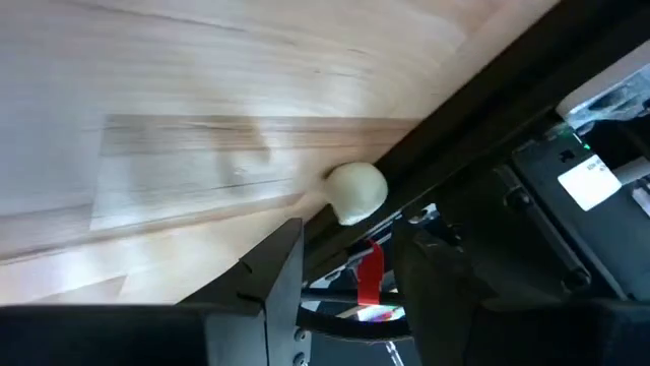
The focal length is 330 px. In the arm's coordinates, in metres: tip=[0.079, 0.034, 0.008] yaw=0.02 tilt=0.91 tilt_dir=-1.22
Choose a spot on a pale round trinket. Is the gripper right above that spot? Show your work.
Pale round trinket: at (354, 191)
Where the gripper would land: (329, 181)
Gap right in the image ~ 0.008 m
Gap up in the image ~ -0.003 m
Image right, in the arm's axes = (cos(yaw), sin(yaw)) = (cos(0.02), sin(0.02)) = (1.000, 0.020)
Image up, in the arm's axes = (-sin(yaw), cos(yaw)) = (-0.020, 1.000)
Move = gap right * image right + gap up * image up = 0.008 * (1.000, 0.020) + (-0.003) * (-0.020, 1.000) = (0.008, -0.003) m
Goal = tip + move = (0.079, 0.034) + (0.008, -0.003) = (0.087, 0.031) m
Length of the move = sqrt(0.008**2 + (-0.003)**2) = 0.009 m
Lined up (within 0.02 m)? 0.009 < 0.02, so yes
